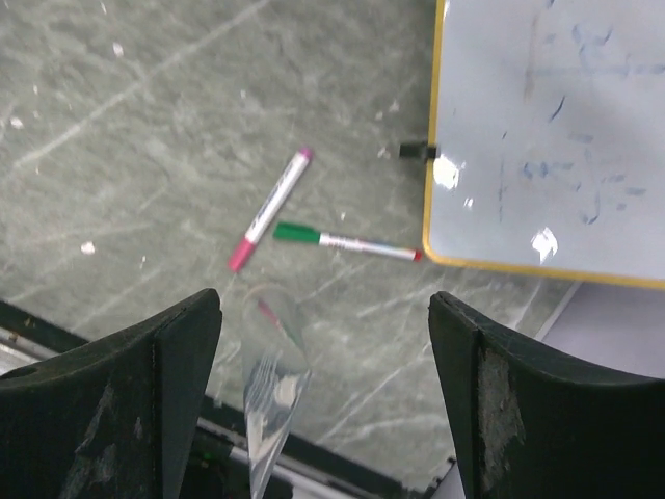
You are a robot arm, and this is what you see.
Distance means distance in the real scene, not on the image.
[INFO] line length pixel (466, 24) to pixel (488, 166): 11.4cm
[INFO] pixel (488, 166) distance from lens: 33.9cm
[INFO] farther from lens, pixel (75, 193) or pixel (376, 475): pixel (376, 475)
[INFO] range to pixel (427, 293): 41.0cm
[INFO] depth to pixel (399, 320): 41.0cm
